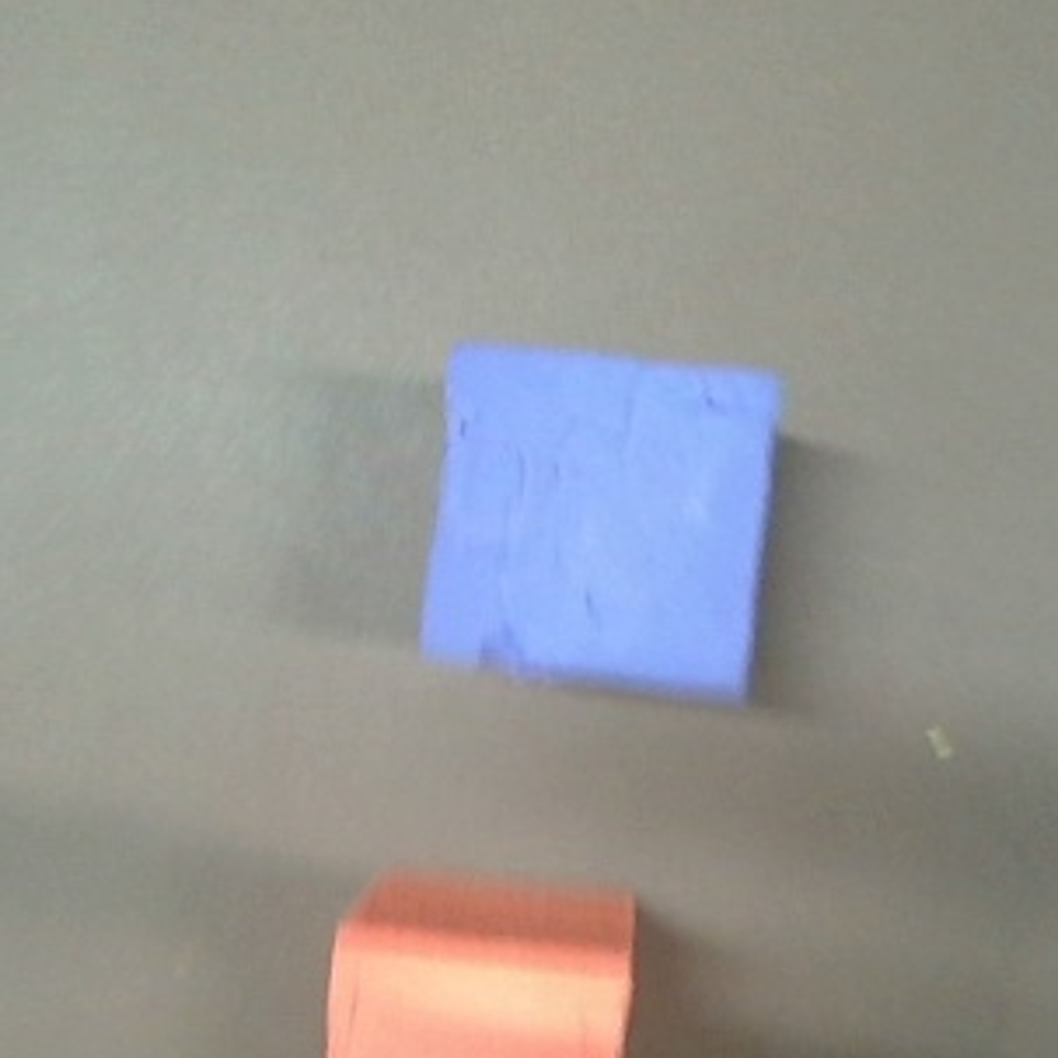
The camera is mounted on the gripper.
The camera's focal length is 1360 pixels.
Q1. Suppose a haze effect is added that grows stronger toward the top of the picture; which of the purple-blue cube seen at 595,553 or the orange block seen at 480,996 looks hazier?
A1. the purple-blue cube

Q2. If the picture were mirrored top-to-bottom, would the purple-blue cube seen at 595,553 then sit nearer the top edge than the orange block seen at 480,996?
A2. no

